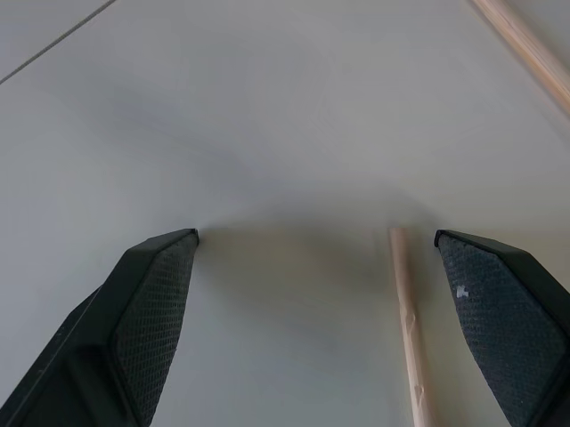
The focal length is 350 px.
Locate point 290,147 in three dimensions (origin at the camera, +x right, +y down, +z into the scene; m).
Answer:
(0.003, -0.021, 0.108)

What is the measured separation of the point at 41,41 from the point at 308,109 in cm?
10.1

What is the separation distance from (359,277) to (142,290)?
58 millimetres

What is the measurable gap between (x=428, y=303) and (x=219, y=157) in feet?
0.242

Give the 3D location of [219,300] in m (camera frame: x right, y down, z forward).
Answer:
(-0.017, 0.023, 0.097)

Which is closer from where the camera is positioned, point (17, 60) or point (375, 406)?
point (375, 406)

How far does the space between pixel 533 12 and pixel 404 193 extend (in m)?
0.072

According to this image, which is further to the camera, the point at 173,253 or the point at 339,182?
the point at 339,182

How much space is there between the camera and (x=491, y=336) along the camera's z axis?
0.244 feet

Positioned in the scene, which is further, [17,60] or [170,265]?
[17,60]

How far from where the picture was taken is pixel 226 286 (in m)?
0.098

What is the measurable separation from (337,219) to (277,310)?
3.1 cm

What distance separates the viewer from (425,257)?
0.099 metres

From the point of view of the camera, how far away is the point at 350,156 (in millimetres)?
106

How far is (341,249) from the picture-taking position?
10.0cm

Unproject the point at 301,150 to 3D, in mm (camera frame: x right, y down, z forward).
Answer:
(6, -20, 107)

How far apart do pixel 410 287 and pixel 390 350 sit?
0.018m

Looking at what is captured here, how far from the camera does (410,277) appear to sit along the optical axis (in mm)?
98

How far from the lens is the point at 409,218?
10.2 centimetres

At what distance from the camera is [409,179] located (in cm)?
10.4

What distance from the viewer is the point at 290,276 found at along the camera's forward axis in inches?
3.89
